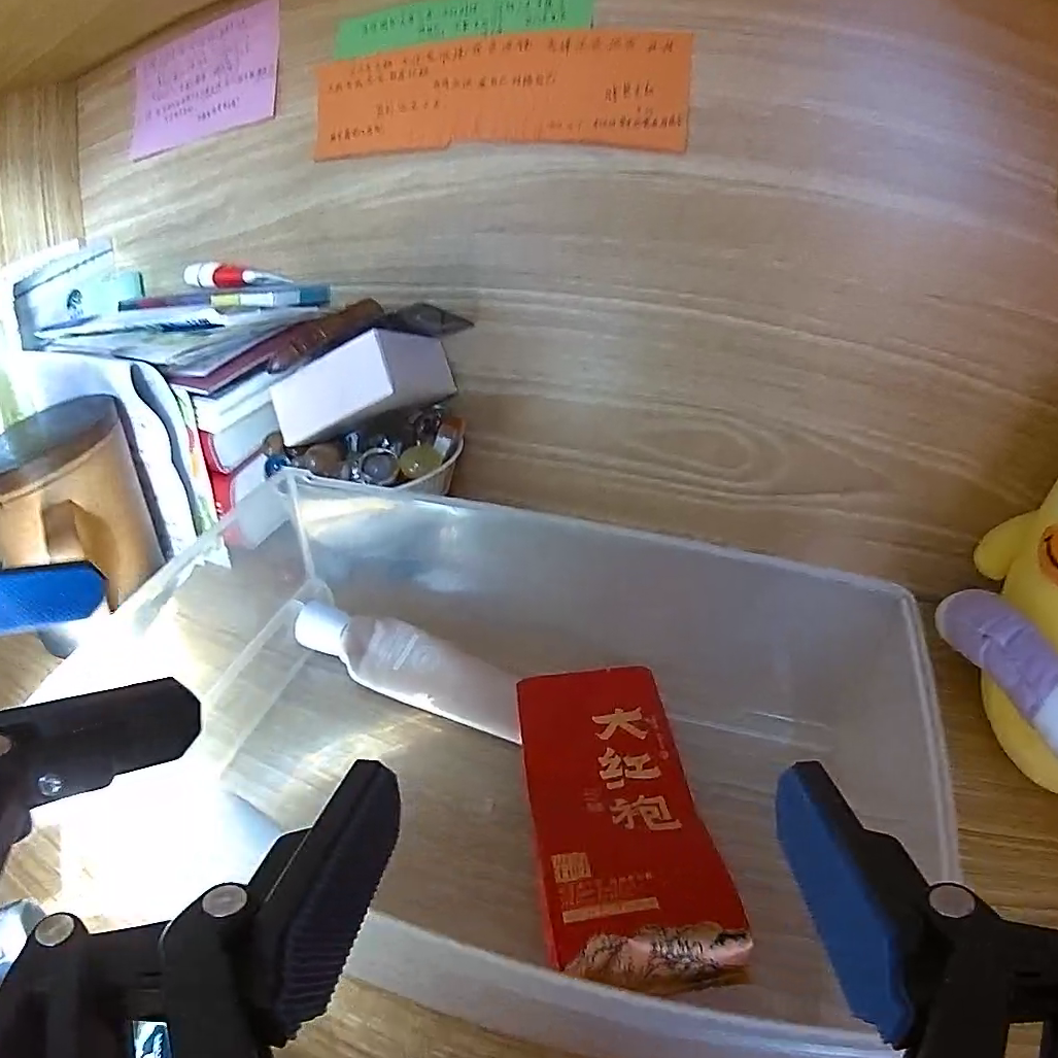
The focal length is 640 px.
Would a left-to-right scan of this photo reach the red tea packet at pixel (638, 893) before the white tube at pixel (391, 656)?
no
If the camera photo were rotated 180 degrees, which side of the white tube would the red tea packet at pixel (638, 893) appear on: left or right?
left
